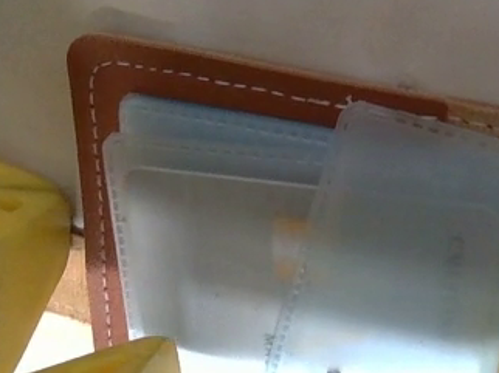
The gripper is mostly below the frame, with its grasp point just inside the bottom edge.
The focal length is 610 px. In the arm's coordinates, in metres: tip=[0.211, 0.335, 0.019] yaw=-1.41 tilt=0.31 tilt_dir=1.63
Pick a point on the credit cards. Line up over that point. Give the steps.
Credit cards: pixel (217, 253)
Where the gripper would land: (343, 365)
Gap right in the picture ~ -0.020 m
Gap up in the picture ~ 0.016 m
Picture right, in the arm's axes = (cos(yaw), sin(yaw)) = (cos(-1.41), sin(-1.41)) = (0.160, -0.987)
Picture up, in the arm's axes = (-sin(yaw), cos(yaw)) = (0.987, 0.160)
Move = gap right * picture right + gap up * picture up = -0.020 * (0.160, -0.987) + 0.016 * (0.987, 0.160) = (0.013, 0.022) m
Target = tip + move = (0.211, 0.335) + (0.013, 0.022) = (0.224, 0.357) m
Length of the move = sqrt(0.013**2 + 0.022**2) = 0.026 m
Lined up already (within 0.02 m)? 0.026 >= 0.02, so no
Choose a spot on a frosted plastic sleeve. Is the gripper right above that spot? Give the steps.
Frosted plastic sleeve: pixel (464, 239)
Where the gripper would land: (343, 365)
Gap right in the picture ~ 0.016 m
Gap up in the picture ~ 0.025 m
Picture right, in the arm's axes = (cos(yaw), sin(yaw)) = (cos(-1.41), sin(-1.41)) = (0.160, -0.987)
Picture up, in the arm's axes = (-sin(yaw), cos(yaw)) = (0.987, 0.160)
Move = gap right * picture right + gap up * picture up = 0.016 * (0.160, -0.987) + 0.025 * (0.987, 0.160) = (0.027, -0.012) m
Target = tip + move = (0.211, 0.335) + (0.027, -0.012) = (0.238, 0.323) m
Length of the move = sqrt(0.027**2 + (-0.012)**2) = 0.030 m
Lined up (within 0.02 m)? 0.030 >= 0.02, so no
